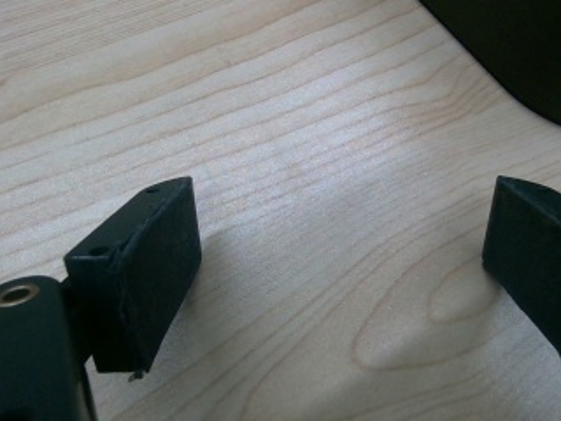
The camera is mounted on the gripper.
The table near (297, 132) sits 4.6 in from the camera.
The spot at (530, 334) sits 3.4 in from the camera.
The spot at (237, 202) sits 4.3 in from the camera.
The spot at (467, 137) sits 4.4 in from the camera.
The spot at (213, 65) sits 5.2 in from the camera.
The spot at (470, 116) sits 4.5 in from the camera.
